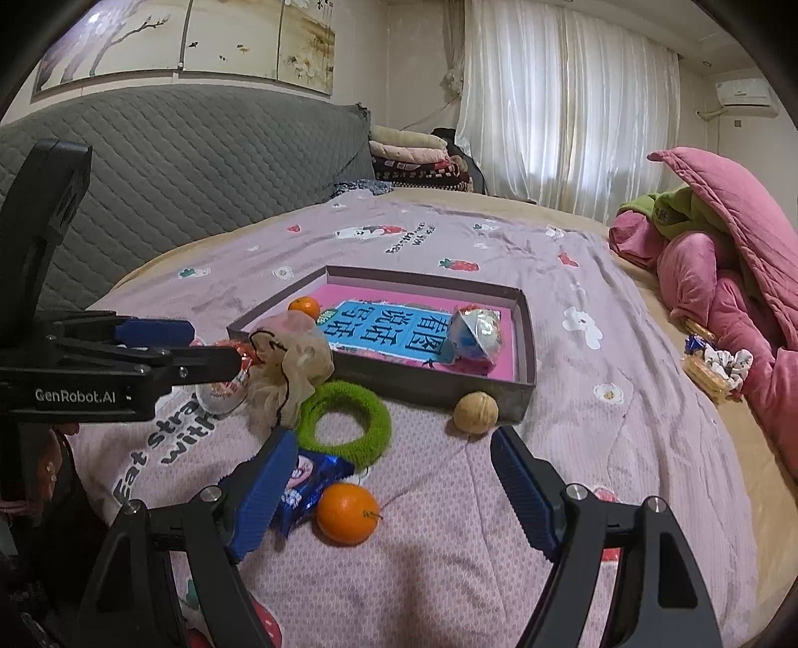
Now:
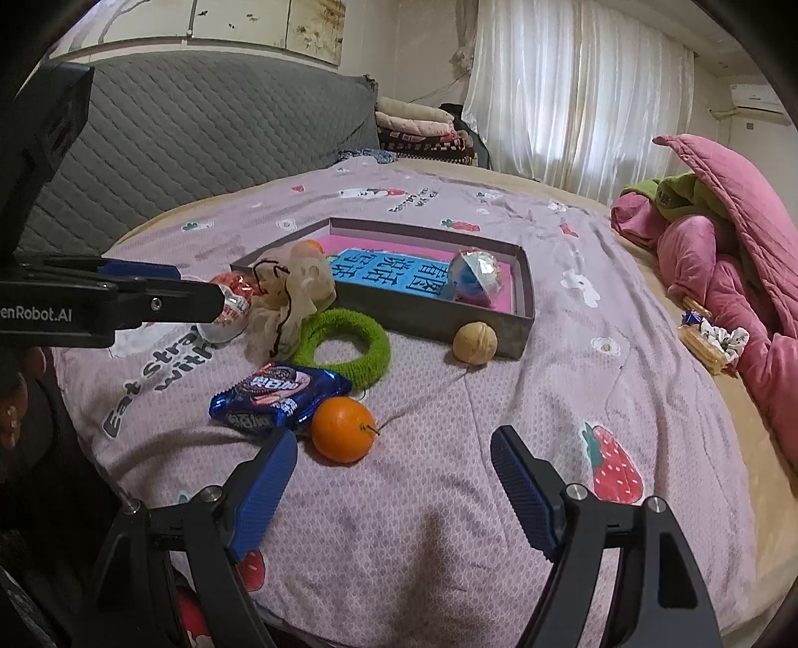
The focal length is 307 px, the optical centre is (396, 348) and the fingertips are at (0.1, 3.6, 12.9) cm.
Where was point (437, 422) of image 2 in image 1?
[439, 499]
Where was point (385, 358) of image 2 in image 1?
[386, 435]
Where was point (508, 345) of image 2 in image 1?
[509, 410]
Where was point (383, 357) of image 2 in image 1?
[384, 434]
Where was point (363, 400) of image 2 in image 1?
[365, 478]
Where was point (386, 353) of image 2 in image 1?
[387, 429]
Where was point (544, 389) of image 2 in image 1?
[546, 455]
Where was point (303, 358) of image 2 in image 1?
[304, 438]
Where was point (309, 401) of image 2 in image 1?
[313, 489]
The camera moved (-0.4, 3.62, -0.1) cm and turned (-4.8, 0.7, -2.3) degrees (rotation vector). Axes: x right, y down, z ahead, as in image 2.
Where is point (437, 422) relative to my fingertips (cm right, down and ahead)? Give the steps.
Match in image 1: (439, 499)
Lens distortion: too large to triangulate
Depth by eye ≈ 18.8 cm
Right of the camera ≈ 2.6 cm
Down from the camera ≈ 4.7 cm
Offset = (right, down, depth) - fingertips = (2.6, 4.7, 18.8) - (0.1, 3.6, 12.9) = (2.5, 1.1, 5.9) cm
Would closing now pinch that exact spot? no
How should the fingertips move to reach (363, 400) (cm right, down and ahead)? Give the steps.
Match in image 1: (365, 478)
Lens distortion: too large to triangulate
Depth by eye ≈ 20.4 cm
Right of the camera = (x - centre x) · depth / focal length = (363 - 396) · 20.4 / 307 = -2.2 cm
Down from the camera = (y - centre y) · depth / focal length = (400 - 348) · 20.4 / 307 = 3.5 cm
Offset = (right, down, depth) - fingertips = (-2.2, 3.5, 20.4) - (0.1, 3.6, 12.9) = (-2.3, -0.1, 7.5) cm
Would closing now pinch that exact spot? no
